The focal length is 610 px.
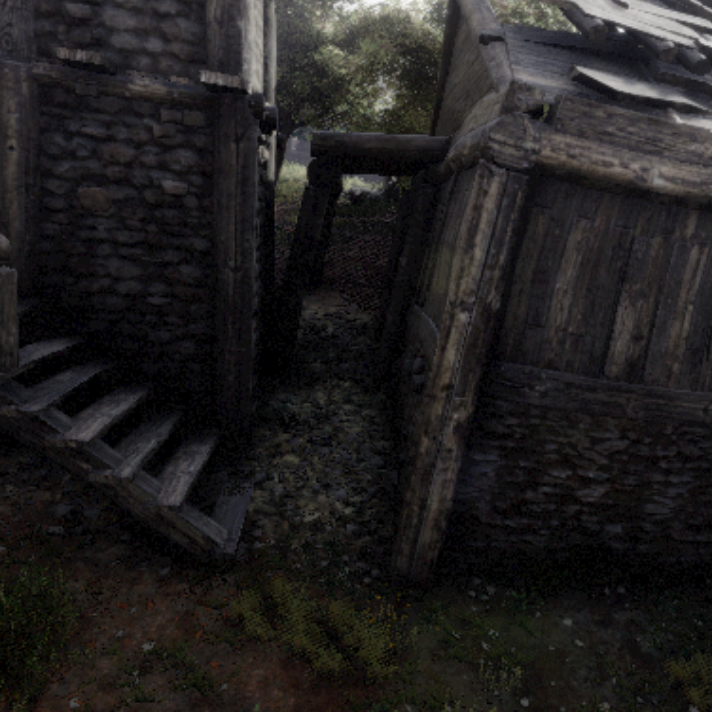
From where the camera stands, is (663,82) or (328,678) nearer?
(328,678)

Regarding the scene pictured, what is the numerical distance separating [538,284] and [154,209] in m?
5.03

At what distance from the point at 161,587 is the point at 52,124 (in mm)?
5652

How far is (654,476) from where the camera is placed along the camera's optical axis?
672 cm

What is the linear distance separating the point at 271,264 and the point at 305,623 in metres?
6.84

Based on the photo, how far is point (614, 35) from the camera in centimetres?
815

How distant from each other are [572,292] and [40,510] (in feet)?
21.7

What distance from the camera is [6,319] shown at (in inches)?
257

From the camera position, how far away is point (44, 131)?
8.11m

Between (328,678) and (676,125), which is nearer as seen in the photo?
(328,678)

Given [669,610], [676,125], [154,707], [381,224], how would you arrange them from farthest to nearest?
[381,224] > [669,610] > [676,125] > [154,707]

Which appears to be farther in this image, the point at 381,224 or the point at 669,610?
the point at 381,224

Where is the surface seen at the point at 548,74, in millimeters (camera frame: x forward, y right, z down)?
(6744, 2249, -3257)

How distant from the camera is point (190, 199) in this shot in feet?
27.2

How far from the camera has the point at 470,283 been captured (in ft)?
20.1

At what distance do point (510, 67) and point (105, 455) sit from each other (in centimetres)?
619

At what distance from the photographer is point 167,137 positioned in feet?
26.5

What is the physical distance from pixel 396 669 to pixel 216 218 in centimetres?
580

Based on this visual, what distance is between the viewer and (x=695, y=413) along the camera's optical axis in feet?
21.4

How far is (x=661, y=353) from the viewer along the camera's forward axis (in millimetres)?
6414

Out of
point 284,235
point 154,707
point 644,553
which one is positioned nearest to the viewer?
point 154,707

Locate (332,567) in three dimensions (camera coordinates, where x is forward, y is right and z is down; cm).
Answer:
(697, -21, 238)
